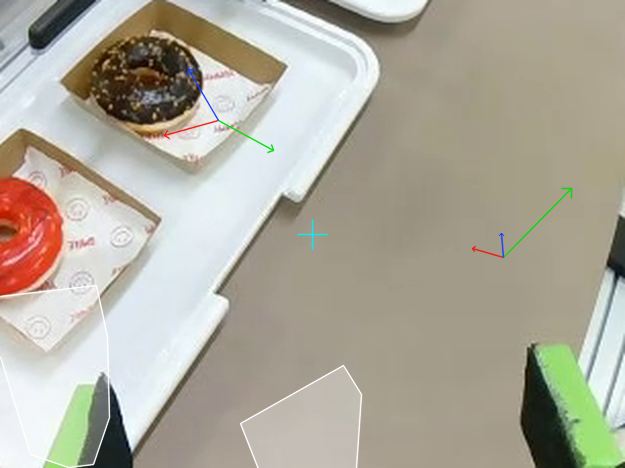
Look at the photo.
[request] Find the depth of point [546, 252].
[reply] Point [546, 252] sits about 59.1cm away.
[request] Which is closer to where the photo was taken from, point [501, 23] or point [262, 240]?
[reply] Point [262, 240] is nearer.
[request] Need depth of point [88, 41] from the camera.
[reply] The camera is 62.1cm from point [88, 41].
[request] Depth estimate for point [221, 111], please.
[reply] 60.1cm.
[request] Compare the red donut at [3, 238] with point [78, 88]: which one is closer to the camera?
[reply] The red donut at [3, 238] is closest.
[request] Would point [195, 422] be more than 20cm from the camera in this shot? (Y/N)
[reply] Y.
